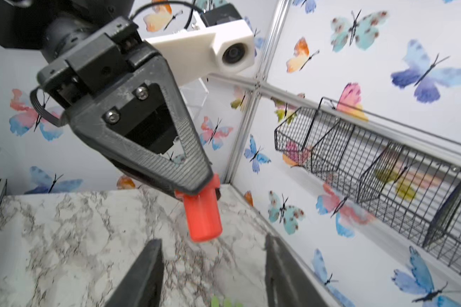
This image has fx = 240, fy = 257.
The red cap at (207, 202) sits 0.7 inches from the gripper's fingertips.
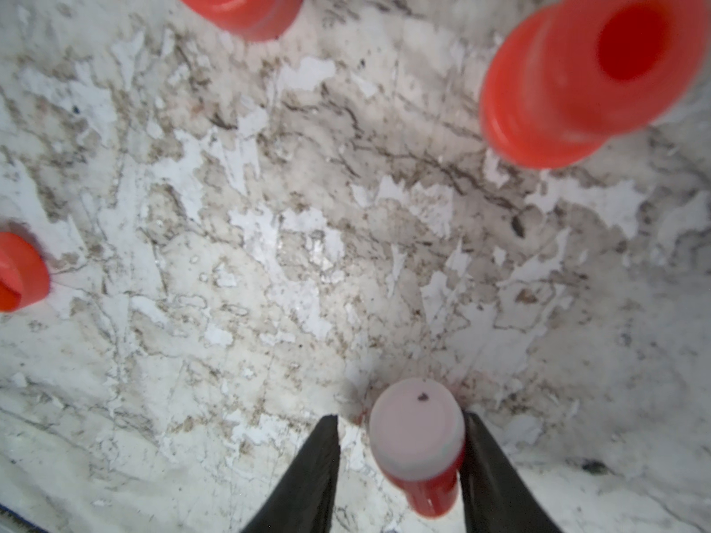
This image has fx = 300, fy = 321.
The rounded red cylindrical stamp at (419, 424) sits 0.8 inches from the gripper's fingertips.
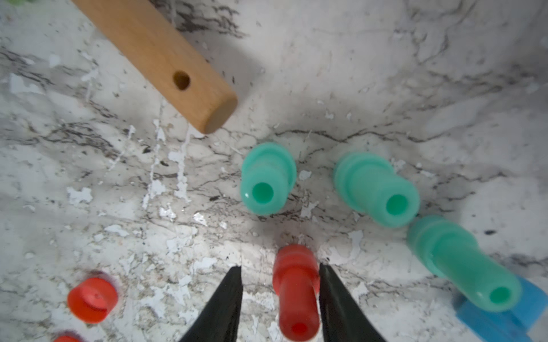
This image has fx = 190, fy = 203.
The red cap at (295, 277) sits 0.4 inches from the gripper's fingertips.
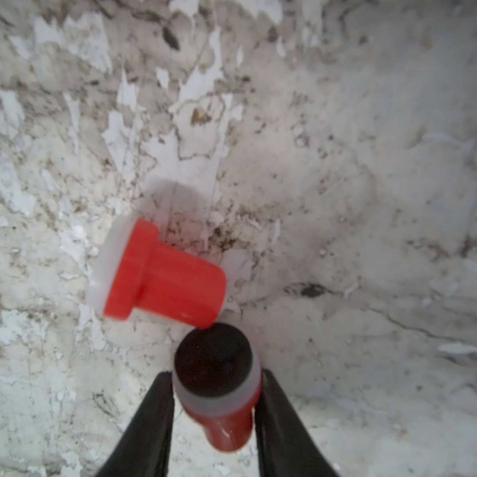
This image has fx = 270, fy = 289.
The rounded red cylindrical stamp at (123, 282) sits 2.2 inches from the gripper's fingertips.
